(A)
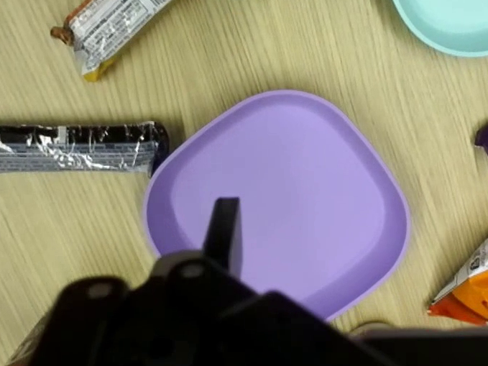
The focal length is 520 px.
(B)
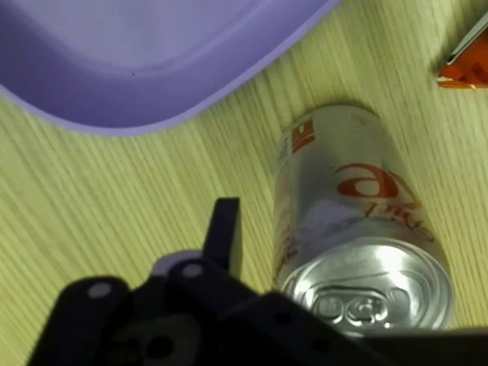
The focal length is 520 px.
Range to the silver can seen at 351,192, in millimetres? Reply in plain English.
Along the camera's viewing axis, the silver can seen at 351,192 is 169 mm out.
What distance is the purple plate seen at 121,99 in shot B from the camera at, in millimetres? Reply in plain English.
The z-distance from the camera to the purple plate seen at 121,99 in shot B is 229 mm.
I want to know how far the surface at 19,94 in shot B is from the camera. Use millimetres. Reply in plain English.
The camera is separated from the surface at 19,94 in shot B by 215 mm.
